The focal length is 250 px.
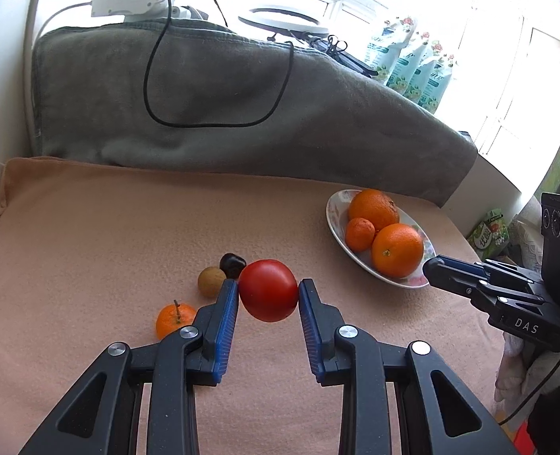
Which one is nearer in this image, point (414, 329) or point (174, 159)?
point (414, 329)

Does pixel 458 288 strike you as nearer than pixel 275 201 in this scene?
Yes

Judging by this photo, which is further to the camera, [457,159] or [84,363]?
[457,159]

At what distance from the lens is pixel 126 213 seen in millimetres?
230

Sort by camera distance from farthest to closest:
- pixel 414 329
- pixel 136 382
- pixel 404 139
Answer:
pixel 404 139
pixel 414 329
pixel 136 382

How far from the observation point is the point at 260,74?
239 millimetres

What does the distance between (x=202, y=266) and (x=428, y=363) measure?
0.202 meters

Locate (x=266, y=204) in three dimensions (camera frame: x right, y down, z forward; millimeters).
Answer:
(-17, -30, 314)

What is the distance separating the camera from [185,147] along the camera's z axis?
0.271 metres

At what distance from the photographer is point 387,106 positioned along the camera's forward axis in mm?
301

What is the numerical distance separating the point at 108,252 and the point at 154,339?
9.8cm

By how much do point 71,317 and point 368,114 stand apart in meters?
0.409

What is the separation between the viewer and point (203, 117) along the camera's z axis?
0.839 ft

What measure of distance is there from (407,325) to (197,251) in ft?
0.798

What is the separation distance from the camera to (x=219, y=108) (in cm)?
25.3

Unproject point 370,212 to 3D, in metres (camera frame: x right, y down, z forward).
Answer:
(0.115, -0.018, 0.293)

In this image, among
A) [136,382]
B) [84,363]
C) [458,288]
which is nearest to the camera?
[136,382]

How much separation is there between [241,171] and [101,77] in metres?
0.226

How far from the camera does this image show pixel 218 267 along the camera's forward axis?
0.225m

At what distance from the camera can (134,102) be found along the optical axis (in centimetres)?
21.9

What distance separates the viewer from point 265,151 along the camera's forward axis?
0.966ft

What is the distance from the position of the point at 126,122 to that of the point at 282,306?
280 millimetres

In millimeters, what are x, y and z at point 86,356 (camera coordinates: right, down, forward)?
(-142, 97, 119)
